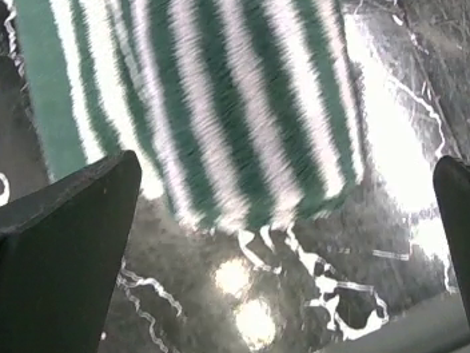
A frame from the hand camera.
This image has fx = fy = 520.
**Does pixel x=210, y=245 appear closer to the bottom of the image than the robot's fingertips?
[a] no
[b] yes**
[b]

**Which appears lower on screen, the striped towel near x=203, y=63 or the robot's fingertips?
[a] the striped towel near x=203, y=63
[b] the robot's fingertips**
[b]

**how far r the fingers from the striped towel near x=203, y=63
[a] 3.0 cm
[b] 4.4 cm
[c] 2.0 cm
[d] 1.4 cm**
[b]

